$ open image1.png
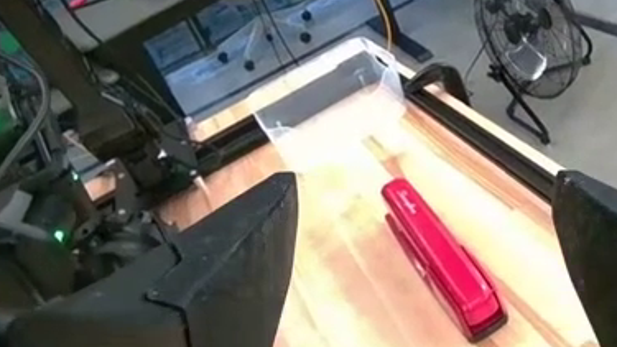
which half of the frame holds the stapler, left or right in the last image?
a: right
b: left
a
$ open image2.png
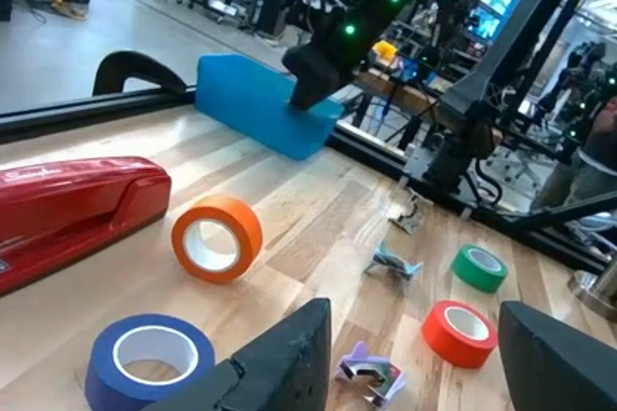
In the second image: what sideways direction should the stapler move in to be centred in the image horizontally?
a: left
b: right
b
